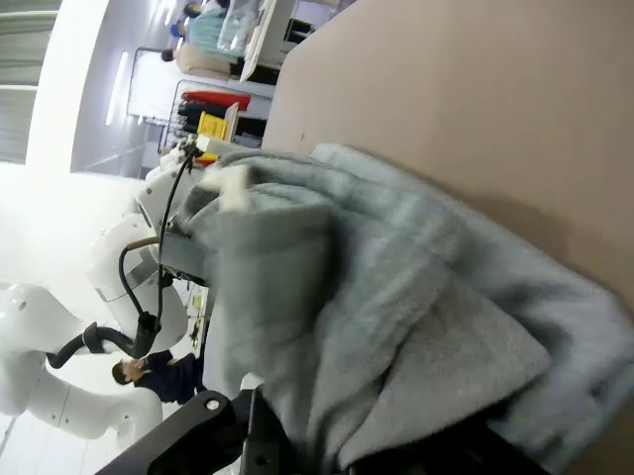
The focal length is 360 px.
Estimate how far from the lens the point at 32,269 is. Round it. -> Approximately 3.07 m.
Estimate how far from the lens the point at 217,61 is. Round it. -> Approximately 3.49 m.
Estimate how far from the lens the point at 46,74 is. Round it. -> Approximately 2.68 m.
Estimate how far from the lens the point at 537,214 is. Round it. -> Approximately 0.12 m.
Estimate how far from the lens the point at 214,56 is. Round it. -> Approximately 3.40 m.
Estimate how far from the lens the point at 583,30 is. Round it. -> Approximately 0.09 m.
